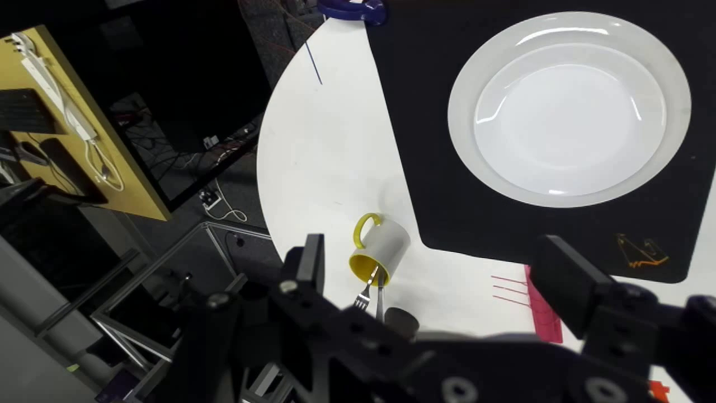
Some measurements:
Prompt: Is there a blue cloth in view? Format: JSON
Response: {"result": false}

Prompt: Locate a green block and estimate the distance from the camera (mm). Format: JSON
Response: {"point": null, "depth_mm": null}

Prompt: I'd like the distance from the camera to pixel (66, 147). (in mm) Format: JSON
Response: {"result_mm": 1269}

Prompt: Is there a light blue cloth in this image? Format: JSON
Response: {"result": false}

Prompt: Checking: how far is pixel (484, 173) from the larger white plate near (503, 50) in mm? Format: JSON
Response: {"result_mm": 164}

